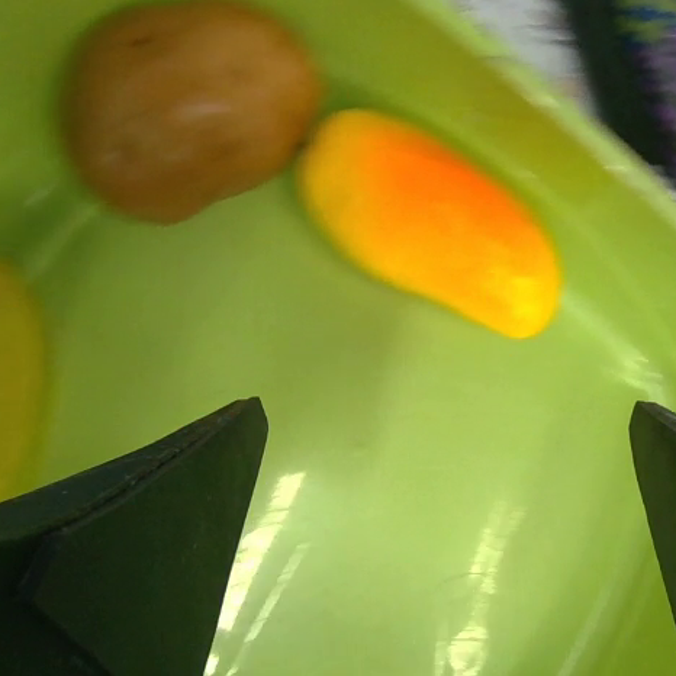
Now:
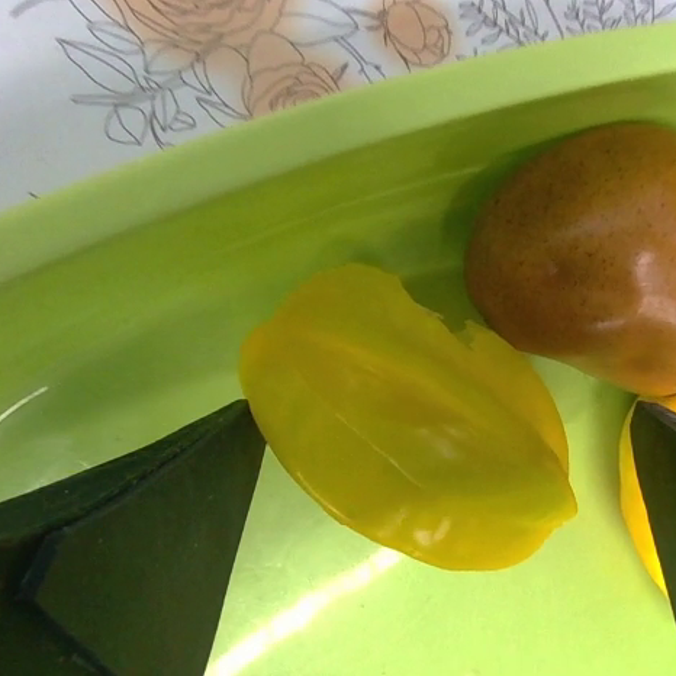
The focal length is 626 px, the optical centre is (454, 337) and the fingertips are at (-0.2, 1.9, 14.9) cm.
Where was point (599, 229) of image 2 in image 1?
[109, 102]
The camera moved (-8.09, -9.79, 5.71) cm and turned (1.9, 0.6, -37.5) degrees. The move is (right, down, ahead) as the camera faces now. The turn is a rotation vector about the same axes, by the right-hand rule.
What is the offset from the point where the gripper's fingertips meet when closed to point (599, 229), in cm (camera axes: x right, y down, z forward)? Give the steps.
In image 1: (109, 102)
Lens distortion: small
With the camera's turn undone = (109, 102) rotated by (-1.9, -0.6, 37.5) degrees = (312, -37)
Shift in x = 312 - 599 = -287 px
Pixels from centre = 312 - 454 = -142 px
Depth = (focal length × move right - pixels from centre × move ahead) / shift = (626 × (-8.09) - (-142) × 5.71) / (-287) = (-5064.34 - (-810.82)) / (-287) = -4253.52 / (-287) = 14.8 cm
Right of the camera = (x - centre x) × depth / focal length = (599 - 454) × 14.8 / 626 = 3.4 cm
Down from the camera = (y - centre y) × depth / focal length = (229 - 337) × 14.8 / 626 = -2.6 cm
From the fingertips = (right, down, depth) - fingertips = (3.4, -2.6, 14.8) - (-0.2, 1.9, 14.9) = (3.6, -4.5, -0.1) cm
Would closing now pinch that exact spot? no
